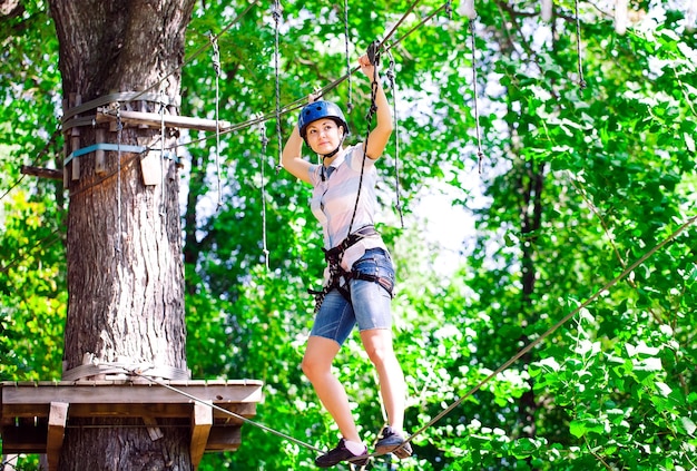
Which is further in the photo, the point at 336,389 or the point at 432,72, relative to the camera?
the point at 432,72

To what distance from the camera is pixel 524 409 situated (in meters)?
24.8

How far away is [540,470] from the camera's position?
58.4ft

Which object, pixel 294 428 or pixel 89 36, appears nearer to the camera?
pixel 89 36

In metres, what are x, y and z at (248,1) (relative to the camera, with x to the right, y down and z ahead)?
(-1.05, -2.47, 19.91)

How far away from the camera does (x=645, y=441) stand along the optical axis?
37.2 feet

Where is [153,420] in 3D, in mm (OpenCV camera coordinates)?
(-941, 890, 9067)

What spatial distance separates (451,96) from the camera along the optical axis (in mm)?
20094

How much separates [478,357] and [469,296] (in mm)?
6984

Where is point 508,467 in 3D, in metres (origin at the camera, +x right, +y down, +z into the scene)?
(2.03, 2.94, 23.88)

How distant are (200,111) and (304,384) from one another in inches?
145

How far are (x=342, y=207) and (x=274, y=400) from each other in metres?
12.9

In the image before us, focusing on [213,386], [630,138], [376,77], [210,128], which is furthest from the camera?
[630,138]

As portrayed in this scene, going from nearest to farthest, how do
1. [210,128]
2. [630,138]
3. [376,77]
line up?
[376,77], [210,128], [630,138]

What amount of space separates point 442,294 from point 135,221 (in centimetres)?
962

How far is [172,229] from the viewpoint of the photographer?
33.2 feet

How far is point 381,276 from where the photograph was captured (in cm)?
734

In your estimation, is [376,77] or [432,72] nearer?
[376,77]

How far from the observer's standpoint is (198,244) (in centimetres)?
2596

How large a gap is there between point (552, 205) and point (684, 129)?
40.2 feet

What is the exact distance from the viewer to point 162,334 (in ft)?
31.3

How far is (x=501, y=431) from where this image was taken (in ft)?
40.9

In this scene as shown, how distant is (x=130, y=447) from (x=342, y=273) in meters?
2.05
